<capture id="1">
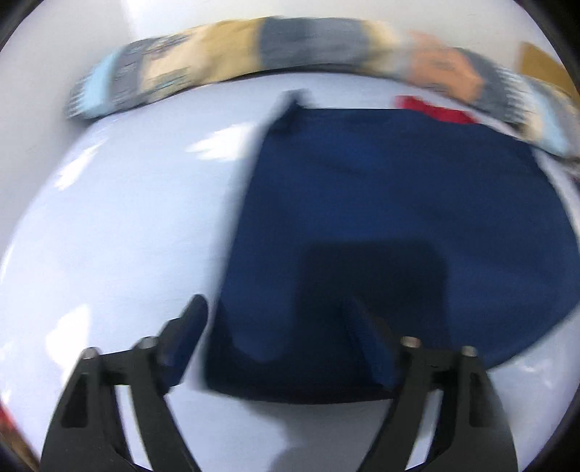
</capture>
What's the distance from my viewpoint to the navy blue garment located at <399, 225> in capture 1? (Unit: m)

0.128 m.

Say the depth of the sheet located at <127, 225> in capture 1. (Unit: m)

0.168 m.

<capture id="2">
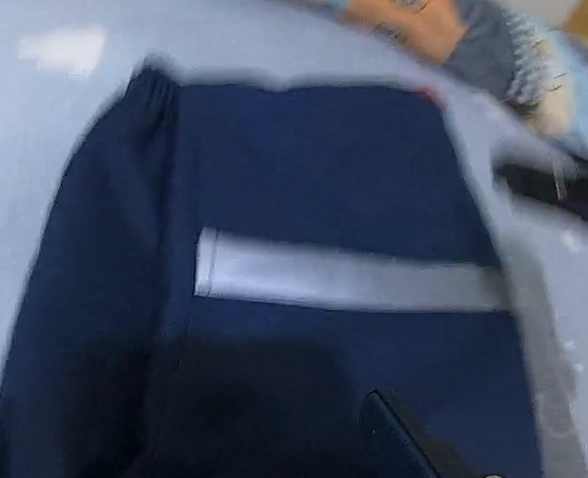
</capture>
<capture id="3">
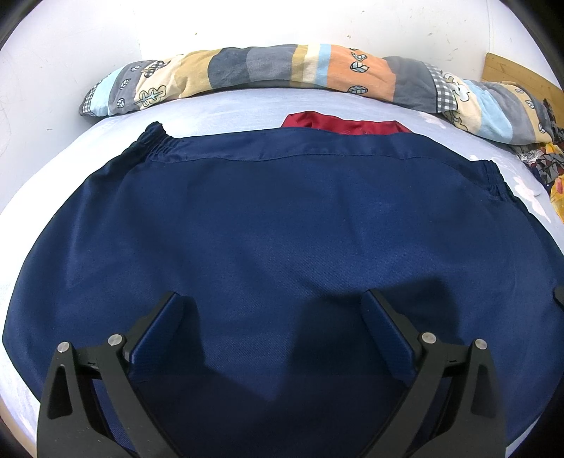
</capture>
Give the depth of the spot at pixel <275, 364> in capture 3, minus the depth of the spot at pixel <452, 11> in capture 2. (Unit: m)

-0.480 m.

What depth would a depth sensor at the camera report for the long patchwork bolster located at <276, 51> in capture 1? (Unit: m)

0.315 m.

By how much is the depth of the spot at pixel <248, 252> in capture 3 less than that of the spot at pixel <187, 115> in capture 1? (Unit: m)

0.155 m.

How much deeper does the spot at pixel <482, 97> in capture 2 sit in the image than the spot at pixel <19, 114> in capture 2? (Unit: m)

0.386 m.

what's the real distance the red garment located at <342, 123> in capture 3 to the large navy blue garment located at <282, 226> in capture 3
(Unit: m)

0.178 m.

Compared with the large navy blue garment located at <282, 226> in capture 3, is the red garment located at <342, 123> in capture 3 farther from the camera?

Yes.

